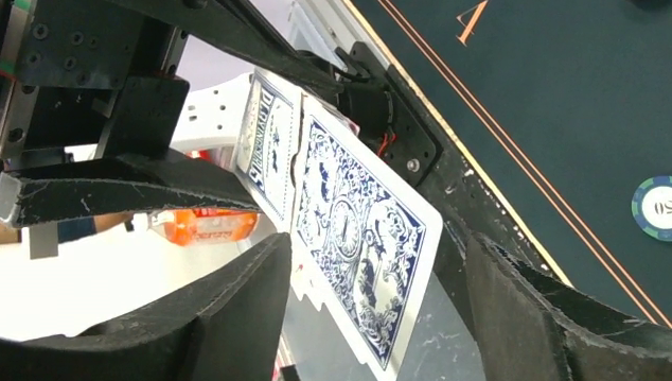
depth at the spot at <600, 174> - 12.3 in
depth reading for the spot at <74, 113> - 7.8 in
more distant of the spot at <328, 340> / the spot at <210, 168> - the spot at <328, 340>
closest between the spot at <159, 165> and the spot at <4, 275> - the spot at <159, 165>
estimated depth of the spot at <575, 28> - 12.7 in
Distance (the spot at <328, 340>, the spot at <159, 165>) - 19.9 in
